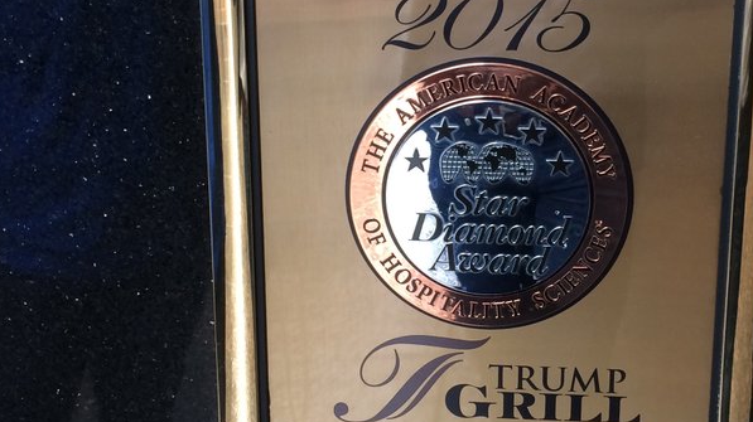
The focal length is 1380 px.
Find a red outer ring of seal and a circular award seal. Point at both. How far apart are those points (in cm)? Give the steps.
Red outer ring of seal: pixel (542, 105), depth ≈ 108.3 cm
Circular award seal: pixel (490, 194), depth ≈ 110.4 cm
Offset in the image plane ≈ 8.3 cm
Depth offset = 110.4 - 108.3 = 2.1 cm
Straight-line distance = sqrt(offset in the image plane^2 + depth offset^2) = sqrt(8.3^2 + 2.1^2) = 8.6 cm
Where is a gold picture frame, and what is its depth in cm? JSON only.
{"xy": [495, 233], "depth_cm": 110.7}
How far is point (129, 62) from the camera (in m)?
1.104
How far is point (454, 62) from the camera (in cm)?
108.1
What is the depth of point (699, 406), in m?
1.130
